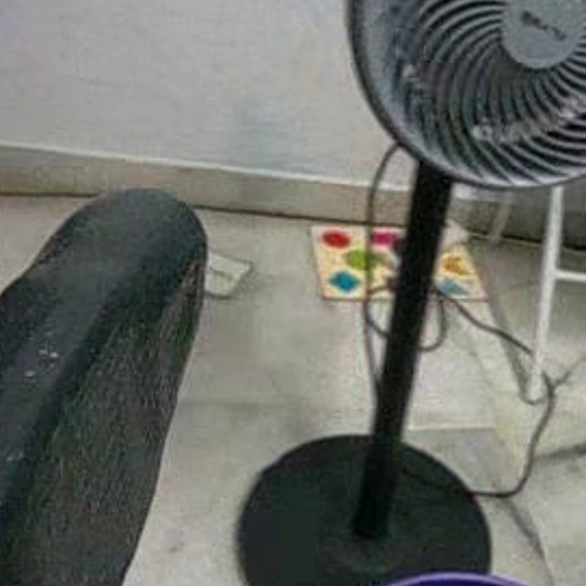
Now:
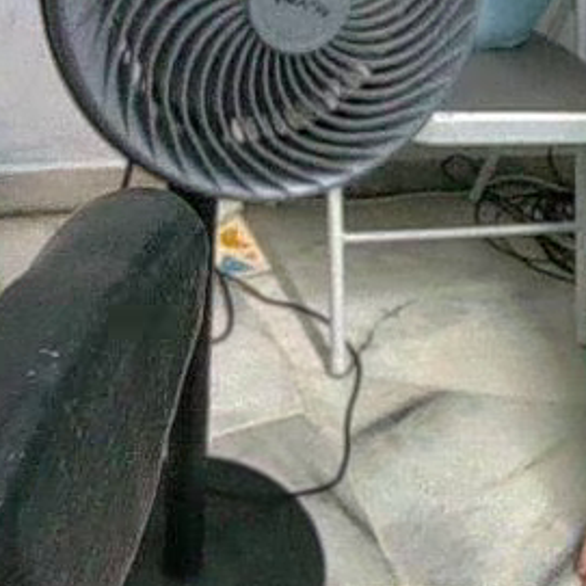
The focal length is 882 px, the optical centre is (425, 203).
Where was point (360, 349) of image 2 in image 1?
[555, 383]
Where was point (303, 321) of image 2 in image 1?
[507, 347]
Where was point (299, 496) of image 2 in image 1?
[478, 496]
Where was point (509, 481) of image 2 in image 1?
out of view
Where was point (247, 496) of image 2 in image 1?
[433, 484]
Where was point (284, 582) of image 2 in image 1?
[454, 565]
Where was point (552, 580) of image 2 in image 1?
out of view
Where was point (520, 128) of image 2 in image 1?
out of view
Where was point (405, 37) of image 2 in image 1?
out of view
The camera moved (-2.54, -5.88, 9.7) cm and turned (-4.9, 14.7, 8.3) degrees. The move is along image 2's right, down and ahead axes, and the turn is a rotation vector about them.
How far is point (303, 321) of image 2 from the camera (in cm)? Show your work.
In image 1: (507, 347)
Lens distortion: small
With the camera's turn undone = (507, 347) rotated by (4.9, -14.7, -8.3) degrees = (295, 274)
Parallax in y = 274 - 321 = -47 px
Pixels from centre = 274 - 203 = 71 px
Depth = (focal length * move down - pixels from centre * move ahead) / parallax = (882 * (-5.88) - 71 * 9.7) / (-47) = (-5186.16 - 688.7) / (-47) = -5874.86 / (-47) = 125.0 cm
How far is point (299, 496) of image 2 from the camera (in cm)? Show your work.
In image 1: (478, 496)
Lens distortion: small
With the camera's turn undone = (478, 496) rotated by (4.9, -14.7, -8.3) degrees = (288, 423)
Parallax in y = 423 - 496 = -73 px
Pixels from centre = 423 - 203 = 220 px
Depth = (focal length * move down - pixels from centre * move ahead) / parallax = (882 * (-5.88) - 220 * 9.7) / (-73) = (-5186.16 - 2134) / (-73) = -7320.16 / (-73) = 100.3 cm
